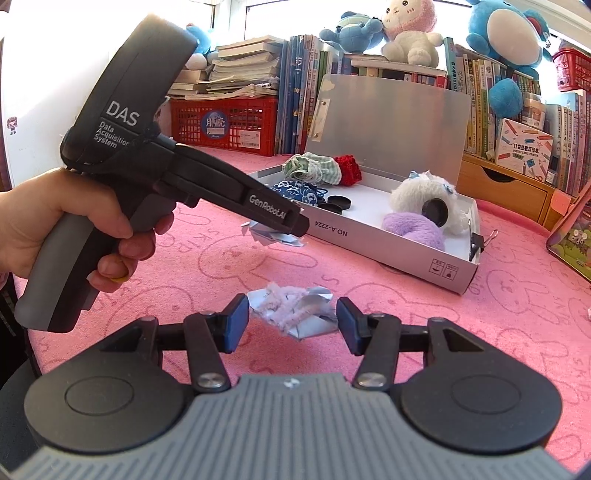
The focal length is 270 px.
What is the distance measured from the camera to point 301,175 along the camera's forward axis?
37.9cm

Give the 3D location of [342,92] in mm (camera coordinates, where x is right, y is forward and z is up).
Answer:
(105, 511, 294)

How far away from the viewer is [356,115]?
505mm

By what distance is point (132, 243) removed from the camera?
132 mm

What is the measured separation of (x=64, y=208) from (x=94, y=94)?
59 millimetres

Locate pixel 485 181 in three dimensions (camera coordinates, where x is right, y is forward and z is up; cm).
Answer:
(36.9, 42.3, 10.1)

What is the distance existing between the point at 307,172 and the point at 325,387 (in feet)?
1.103

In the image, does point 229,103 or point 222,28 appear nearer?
point 229,103

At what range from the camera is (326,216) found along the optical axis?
0.275 meters

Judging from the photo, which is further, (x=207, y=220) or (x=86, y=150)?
(x=207, y=220)

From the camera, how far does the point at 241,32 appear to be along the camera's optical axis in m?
0.778

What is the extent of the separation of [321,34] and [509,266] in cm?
59.2

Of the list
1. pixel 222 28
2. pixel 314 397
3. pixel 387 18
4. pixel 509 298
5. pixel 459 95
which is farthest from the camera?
pixel 222 28

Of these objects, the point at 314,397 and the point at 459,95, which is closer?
the point at 314,397

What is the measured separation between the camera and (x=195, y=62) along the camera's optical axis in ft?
1.943

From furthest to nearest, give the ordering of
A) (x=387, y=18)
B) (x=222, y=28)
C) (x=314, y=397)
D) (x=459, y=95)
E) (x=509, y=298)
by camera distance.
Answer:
(x=222, y=28), (x=387, y=18), (x=459, y=95), (x=509, y=298), (x=314, y=397)

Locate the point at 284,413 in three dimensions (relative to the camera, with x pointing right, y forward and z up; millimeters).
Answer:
(-2, 46, -35)

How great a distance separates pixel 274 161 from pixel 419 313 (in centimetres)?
46.2

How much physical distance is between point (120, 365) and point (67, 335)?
6.37 inches

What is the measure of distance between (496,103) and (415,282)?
0.416 m

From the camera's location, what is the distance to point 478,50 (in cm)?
37.4

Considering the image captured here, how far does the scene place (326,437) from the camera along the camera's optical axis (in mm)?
40

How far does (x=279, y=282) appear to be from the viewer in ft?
0.747
